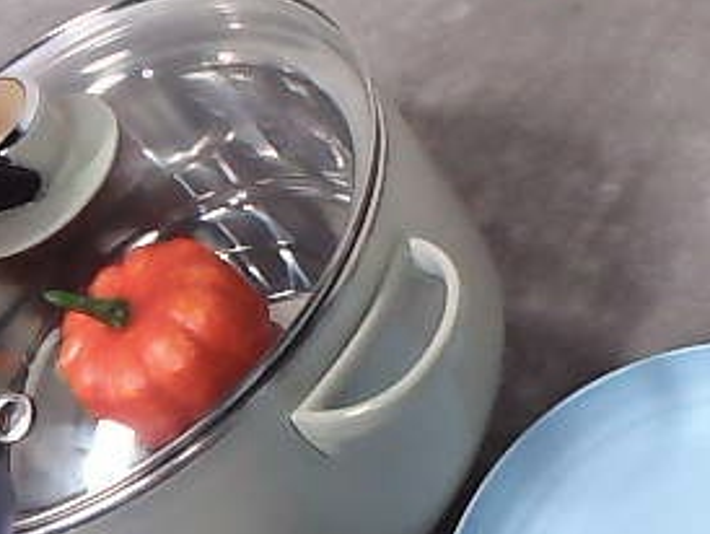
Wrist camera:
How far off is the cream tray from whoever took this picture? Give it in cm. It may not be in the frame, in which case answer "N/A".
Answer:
N/A
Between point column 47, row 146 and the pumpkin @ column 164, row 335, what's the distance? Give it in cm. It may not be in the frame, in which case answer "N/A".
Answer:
8.3cm.
